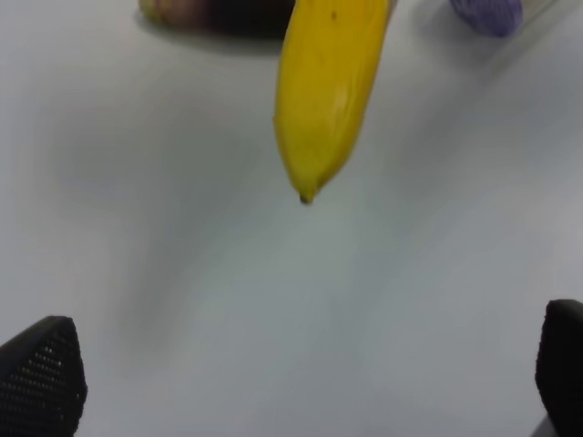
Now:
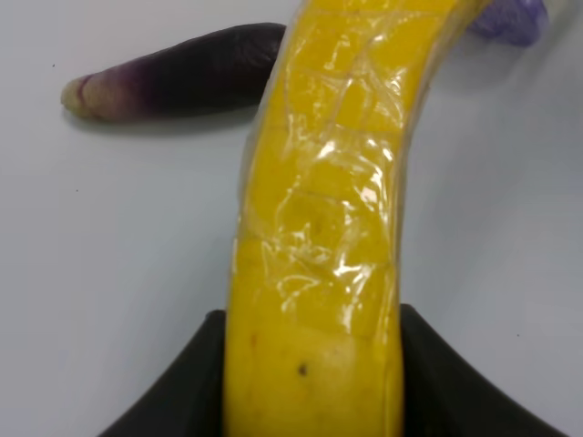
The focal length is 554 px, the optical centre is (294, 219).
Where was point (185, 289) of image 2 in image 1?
[201, 168]
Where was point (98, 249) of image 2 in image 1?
[138, 124]
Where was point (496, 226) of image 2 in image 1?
[454, 169]
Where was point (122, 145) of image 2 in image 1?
[177, 48]
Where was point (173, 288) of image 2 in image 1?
[192, 165]
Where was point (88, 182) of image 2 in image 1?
[143, 71]
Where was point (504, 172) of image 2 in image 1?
[468, 131]
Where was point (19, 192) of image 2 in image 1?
[84, 67]
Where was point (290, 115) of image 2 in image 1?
out of view
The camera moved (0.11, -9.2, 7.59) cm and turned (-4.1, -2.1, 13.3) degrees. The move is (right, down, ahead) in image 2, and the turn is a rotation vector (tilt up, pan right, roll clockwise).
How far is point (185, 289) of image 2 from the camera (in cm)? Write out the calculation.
Same point in image 1: (201, 168)
Lens distortion: small
Corrected for the turn = (201, 168) rotated by (4.1, 2.1, -13.3) degrees = (207, 149)
Shift in y = 149 - 289 = -140 px
Pixels from centre = 149 - 219 = -70 px
Depth = (focal length · move down - pixels from centre · move ahead) / shift = (554 · (-9.2) - (-70) · 7.59) / (-140) = (-5096.8 - (-531.3)) / (-140) = -4565.5 / (-140) = 32.6 cm
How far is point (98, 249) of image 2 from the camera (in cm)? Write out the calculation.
Same point in image 1: (138, 124)
Lens distortion: small
Corrected for the turn = (138, 124) rotated by (4.1, 2.1, -13.3) degrees = (136, 121)
Shift in y = 121 - 249 = -128 px
Pixels from centre = 121 - 219 = -98 px
Depth = (focal length · move down - pixels from centre · move ahead) / shift = (554 · (-9.2) - (-98) · 7.59) / (-128) = (-5096.8 - (-743.82)) / (-128) = -4352.98 / (-128) = 34.0 cm
